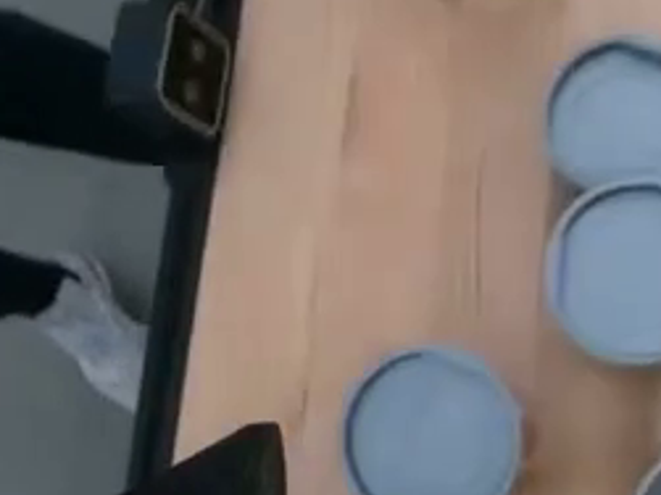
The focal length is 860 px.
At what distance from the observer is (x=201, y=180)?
1.283 feet

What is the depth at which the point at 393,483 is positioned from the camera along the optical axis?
285 mm

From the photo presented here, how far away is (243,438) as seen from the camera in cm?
10.2

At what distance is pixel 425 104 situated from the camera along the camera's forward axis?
0.369 meters

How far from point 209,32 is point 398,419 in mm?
189

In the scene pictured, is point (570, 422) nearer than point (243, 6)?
Yes

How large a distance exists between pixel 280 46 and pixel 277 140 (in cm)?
4.5

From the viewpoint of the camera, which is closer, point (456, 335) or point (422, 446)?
point (422, 446)

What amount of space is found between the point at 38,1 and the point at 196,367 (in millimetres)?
1278

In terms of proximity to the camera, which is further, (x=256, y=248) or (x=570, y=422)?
(x=256, y=248)

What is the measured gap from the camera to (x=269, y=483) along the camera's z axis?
3.95 inches

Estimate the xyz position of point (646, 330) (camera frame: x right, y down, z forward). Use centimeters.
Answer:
(10.5, 2.7, 26.9)

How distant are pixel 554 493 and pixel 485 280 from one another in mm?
89

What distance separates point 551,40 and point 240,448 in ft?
0.985

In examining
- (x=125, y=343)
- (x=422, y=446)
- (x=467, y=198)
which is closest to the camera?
(x=422, y=446)

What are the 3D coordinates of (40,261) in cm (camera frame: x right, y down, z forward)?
(-37.8, 2.3, 123.0)

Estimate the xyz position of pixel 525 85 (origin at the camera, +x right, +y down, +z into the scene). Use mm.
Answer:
(83, -68, 356)

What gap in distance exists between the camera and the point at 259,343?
1.205 feet

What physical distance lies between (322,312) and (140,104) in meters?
0.108

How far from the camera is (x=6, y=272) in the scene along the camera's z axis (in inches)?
44.15

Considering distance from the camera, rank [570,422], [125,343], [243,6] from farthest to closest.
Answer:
[125,343], [243,6], [570,422]

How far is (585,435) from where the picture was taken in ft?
1.033

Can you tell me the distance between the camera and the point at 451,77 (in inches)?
14.46
